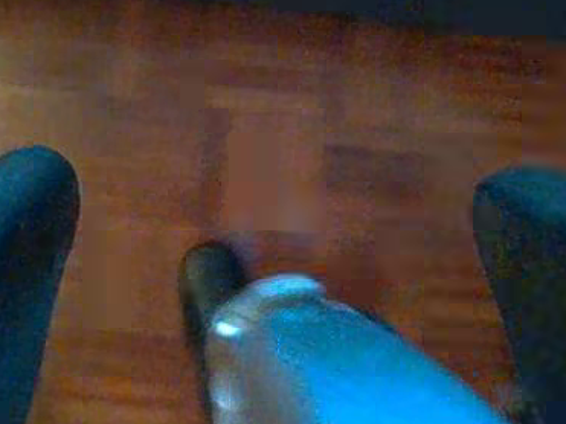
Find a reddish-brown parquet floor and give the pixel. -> (x=199, y=113)
